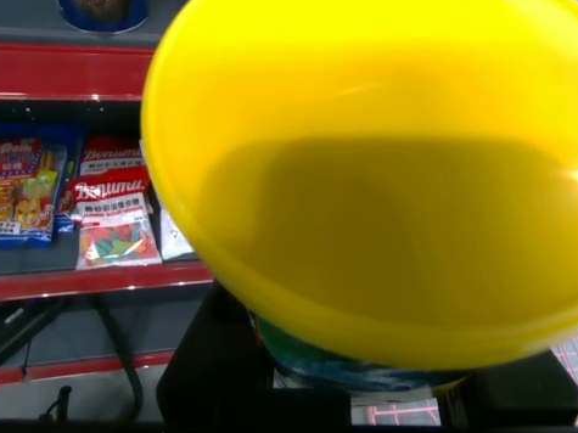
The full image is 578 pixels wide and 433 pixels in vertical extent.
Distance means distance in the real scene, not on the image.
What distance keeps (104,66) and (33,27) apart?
0.176ft

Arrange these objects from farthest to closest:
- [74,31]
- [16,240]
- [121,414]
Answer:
[121,414], [16,240], [74,31]

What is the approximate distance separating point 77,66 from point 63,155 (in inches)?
17.59

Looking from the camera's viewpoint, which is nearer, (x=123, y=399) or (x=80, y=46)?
(x=80, y=46)

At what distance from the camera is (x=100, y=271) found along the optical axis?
0.654 m

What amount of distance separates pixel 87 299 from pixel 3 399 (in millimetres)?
265

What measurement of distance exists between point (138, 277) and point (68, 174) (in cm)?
22.8

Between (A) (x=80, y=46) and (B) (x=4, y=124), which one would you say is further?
(B) (x=4, y=124)

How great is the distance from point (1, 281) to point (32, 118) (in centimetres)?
29.5

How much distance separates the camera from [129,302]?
1030 mm

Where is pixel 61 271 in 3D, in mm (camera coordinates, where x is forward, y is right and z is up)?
(646, -356, -87)

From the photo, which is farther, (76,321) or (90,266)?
(76,321)

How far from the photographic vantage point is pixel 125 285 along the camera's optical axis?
66.8 cm

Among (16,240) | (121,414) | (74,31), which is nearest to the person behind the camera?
(74,31)

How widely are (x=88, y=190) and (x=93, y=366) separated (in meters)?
0.508

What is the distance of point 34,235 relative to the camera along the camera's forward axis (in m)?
0.643

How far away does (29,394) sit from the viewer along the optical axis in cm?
94.9

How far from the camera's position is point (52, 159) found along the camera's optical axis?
71.0 centimetres

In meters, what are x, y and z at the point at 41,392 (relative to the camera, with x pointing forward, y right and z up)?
(0.953, -0.568, -0.406)

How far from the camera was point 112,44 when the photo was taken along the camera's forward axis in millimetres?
329

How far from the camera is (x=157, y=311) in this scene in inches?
40.40

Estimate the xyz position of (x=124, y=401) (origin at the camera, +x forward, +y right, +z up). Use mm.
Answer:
(965, -387, -439)

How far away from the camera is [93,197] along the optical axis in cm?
67.4
